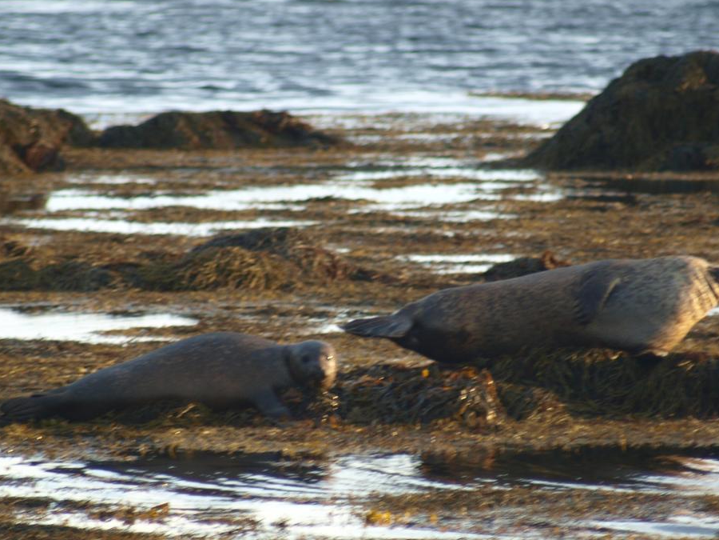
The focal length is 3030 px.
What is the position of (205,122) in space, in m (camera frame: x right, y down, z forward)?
(-2.06, -1.98, 40.57)

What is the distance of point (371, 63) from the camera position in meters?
72.6

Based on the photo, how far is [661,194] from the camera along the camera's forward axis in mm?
29587

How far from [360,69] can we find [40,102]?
1500 centimetres

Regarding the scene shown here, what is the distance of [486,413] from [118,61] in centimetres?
6304

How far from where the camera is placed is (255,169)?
34.7 m

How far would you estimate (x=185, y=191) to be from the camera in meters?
30.3

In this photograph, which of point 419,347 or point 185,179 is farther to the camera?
point 185,179

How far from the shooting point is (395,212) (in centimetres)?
2684

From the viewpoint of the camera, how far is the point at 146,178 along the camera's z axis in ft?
108

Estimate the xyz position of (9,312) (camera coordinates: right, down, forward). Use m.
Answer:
(-2.06, 0.25, 17.83)

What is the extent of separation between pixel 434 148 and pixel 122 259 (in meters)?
17.5

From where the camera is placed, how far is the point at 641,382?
44.1 feet

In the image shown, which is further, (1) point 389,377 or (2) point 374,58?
(2) point 374,58

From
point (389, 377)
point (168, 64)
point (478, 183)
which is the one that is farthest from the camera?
point (168, 64)

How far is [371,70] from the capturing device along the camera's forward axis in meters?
69.4

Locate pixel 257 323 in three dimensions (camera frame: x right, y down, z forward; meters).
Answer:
(-0.58, 0.30, 17.11)

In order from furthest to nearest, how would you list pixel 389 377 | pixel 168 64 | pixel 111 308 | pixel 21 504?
pixel 168 64
pixel 111 308
pixel 389 377
pixel 21 504

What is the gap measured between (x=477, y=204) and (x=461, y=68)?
4315cm

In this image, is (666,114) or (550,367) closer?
(550,367)

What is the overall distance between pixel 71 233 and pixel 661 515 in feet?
48.5

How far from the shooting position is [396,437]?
12.4 metres

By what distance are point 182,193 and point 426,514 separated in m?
20.2
